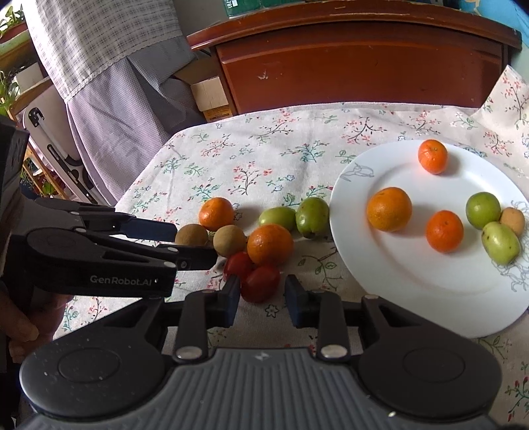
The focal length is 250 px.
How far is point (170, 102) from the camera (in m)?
0.486
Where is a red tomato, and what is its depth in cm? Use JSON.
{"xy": [261, 282], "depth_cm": 15.8}
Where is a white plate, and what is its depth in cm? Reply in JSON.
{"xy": [460, 290], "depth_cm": 12.0}
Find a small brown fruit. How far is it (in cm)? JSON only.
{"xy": [228, 239], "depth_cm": 18.7}
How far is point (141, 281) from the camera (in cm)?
11.3
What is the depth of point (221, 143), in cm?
35.1
